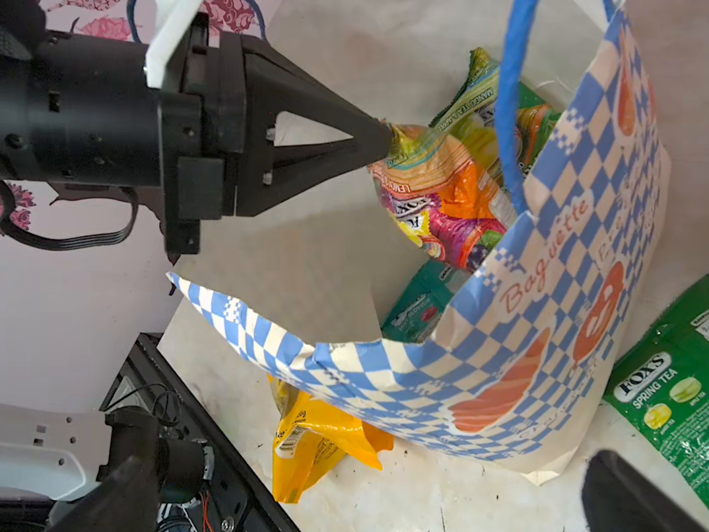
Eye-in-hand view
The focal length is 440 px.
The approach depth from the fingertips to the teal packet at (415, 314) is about 0.290 metres.
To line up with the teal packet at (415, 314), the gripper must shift right.
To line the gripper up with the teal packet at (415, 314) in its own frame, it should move 0.041 metres to the right and 0.175 metres down.
